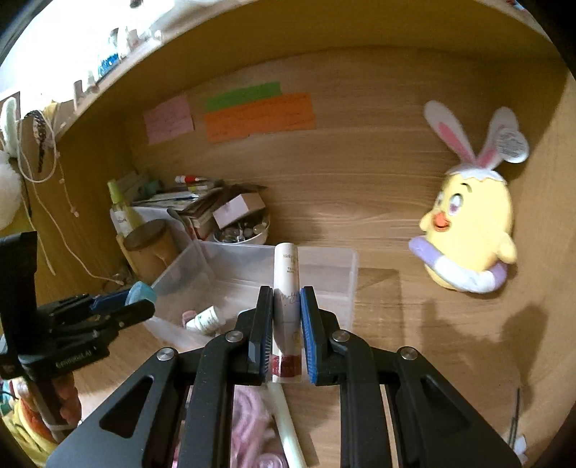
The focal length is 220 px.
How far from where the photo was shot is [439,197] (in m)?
0.27

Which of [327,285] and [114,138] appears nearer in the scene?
[327,285]

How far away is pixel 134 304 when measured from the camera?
0.522 feet

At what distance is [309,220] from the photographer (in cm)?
43.1

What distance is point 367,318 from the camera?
0.888ft

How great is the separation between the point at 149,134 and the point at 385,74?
19.97 inches

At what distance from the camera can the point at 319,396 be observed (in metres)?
0.19

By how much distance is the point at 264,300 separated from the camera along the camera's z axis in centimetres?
10.2

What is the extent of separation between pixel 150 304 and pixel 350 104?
37.4cm

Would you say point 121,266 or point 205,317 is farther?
point 121,266

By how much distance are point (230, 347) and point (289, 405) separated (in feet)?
0.61

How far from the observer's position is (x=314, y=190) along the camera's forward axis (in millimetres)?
396

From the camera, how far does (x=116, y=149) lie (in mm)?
412

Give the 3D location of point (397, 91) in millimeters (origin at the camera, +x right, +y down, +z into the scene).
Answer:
(175, -228, 254)

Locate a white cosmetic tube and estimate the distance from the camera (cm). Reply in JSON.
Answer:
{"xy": [286, 284], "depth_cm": 11.7}

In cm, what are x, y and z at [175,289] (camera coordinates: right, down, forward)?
(-16.7, 7.7, 30.7)

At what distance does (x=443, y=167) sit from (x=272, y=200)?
32.8 centimetres

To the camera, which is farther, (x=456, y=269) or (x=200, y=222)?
(x=200, y=222)
